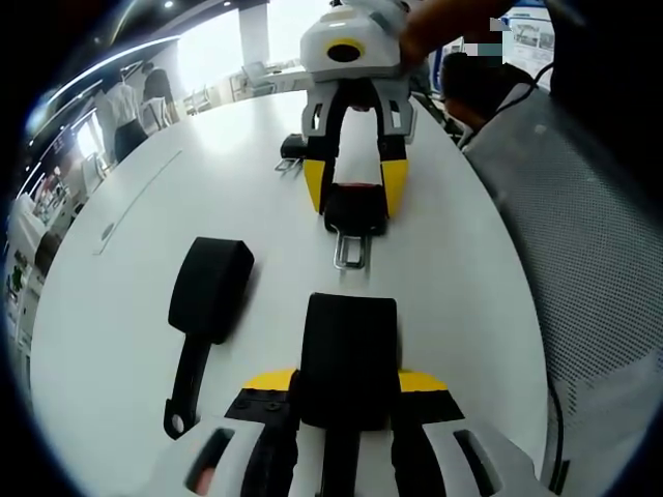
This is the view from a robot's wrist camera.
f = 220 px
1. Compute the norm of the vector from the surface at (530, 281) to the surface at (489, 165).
It comes to 175 millimetres.
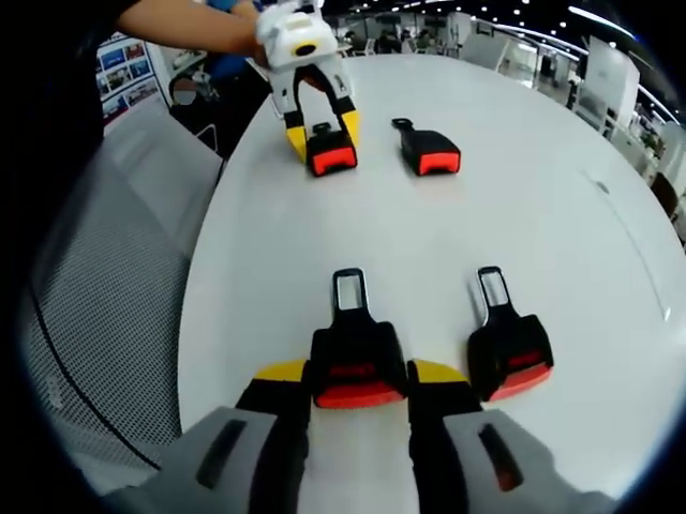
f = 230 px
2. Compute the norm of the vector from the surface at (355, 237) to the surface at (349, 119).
It comes to 156 millimetres.
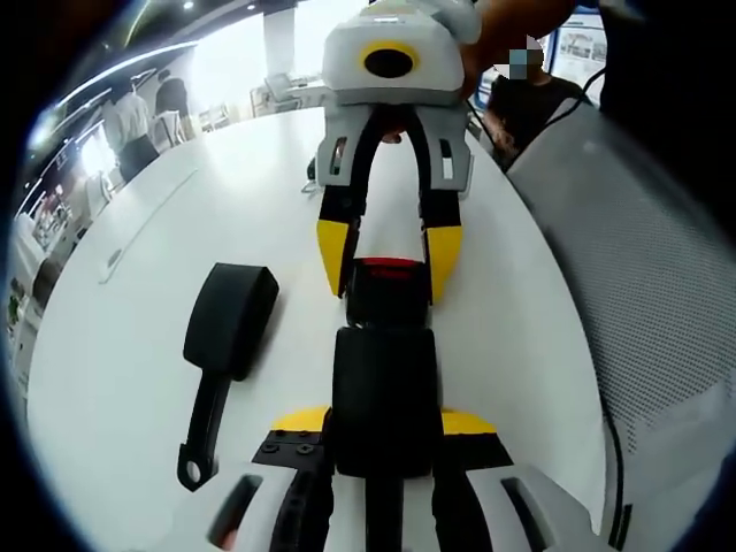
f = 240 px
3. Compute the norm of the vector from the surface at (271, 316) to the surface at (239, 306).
It comes to 32 millimetres.
